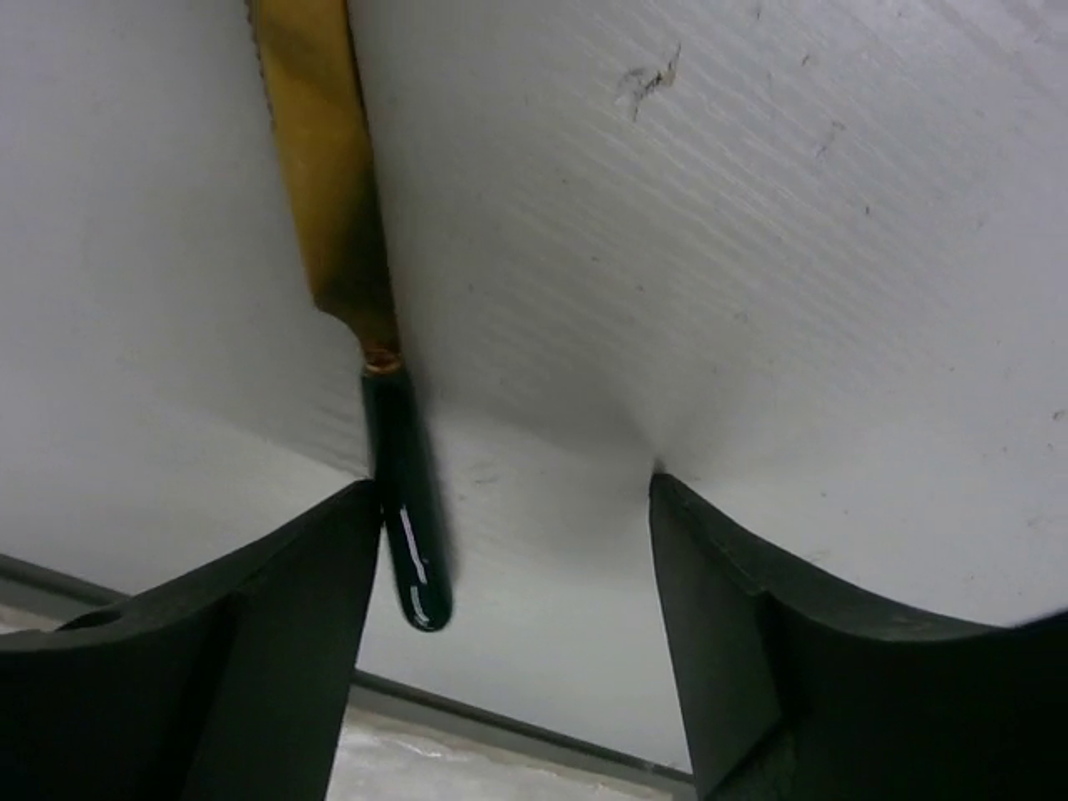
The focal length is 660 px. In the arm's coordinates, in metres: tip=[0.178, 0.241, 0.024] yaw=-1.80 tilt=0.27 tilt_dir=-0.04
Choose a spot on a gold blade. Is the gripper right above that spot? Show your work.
Gold blade: pixel (326, 167)
Spot straight below the gripper: (514, 489)
Error right in the image ~ -0.026 m
Error up in the image ~ 0.074 m
Image right, in the arm's axes = (cos(yaw), sin(yaw)) = (cos(-1.80), sin(-1.80)) = (-0.227, -0.974)
Image up, in the arm's axes = (-sin(yaw), cos(yaw)) = (0.974, -0.227)
Move = error right * image right + error up * image up = -0.026 * (-0.227, -0.974) + 0.074 * (0.974, -0.227) = (0.078, 0.009) m
Goal = tip + move = (0.178, 0.241) + (0.078, 0.009) = (0.256, 0.250) m
Distance to move = sqrt(0.078**2 + 0.009**2) = 0.079 m
Lined up (within 0.02 m)? 0.079 >= 0.02, so no
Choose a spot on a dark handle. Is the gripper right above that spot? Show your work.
Dark handle: pixel (404, 526)
Spot straight below the gripper: (514, 489)
Error right in the image ~ -0.024 m
Error up in the image ~ -0.006 m
Image right, in the arm's axes = (cos(yaw), sin(yaw)) = (cos(-1.80), sin(-1.80)) = (-0.227, -0.974)
Image up, in the arm's axes = (-sin(yaw), cos(yaw)) = (0.974, -0.227)
Move = error right * image right + error up * image up = -0.024 * (-0.227, -0.974) + (-0.006) * (0.974, -0.227) = (0.000, 0.025) m
Goal = tip + move = (0.178, 0.241) + (0.000, 0.025) = (0.178, 0.266) m
Distance to move = sqrt(0.000**2 + 0.025**2) = 0.025 m
Lined up (within 0.02 m)? 0.025 >= 0.02, so no
